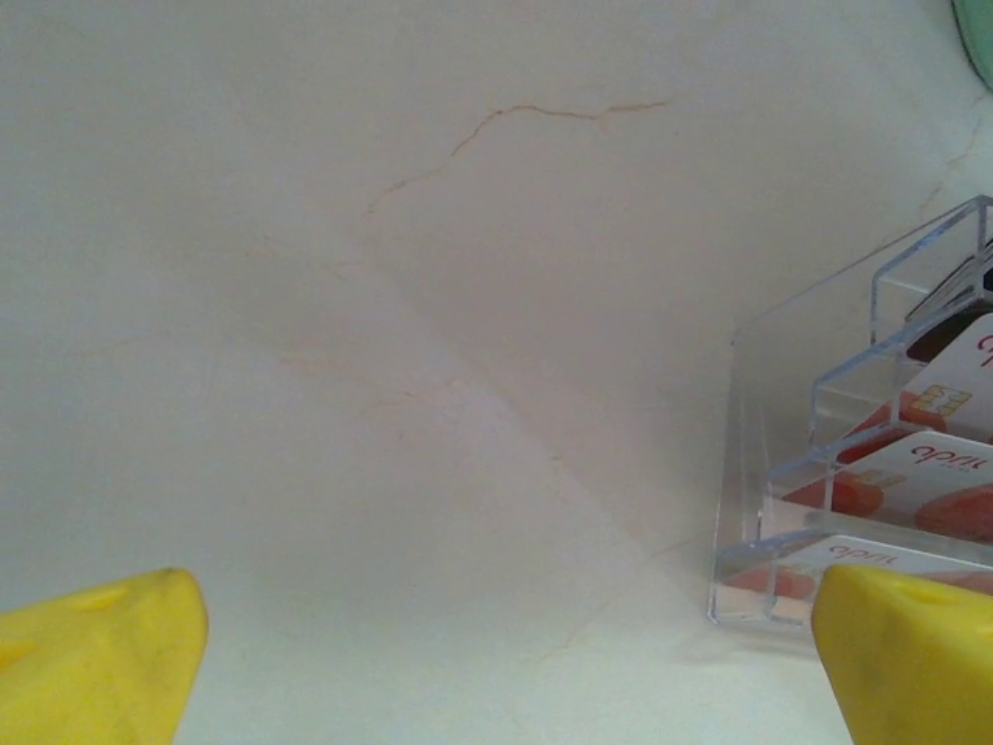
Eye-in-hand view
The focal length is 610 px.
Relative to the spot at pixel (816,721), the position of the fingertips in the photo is higher.
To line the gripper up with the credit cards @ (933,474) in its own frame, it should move 11 cm right and 2 cm down.
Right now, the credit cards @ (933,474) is 13 cm from the gripper tips.
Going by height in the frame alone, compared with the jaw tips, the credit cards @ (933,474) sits higher.
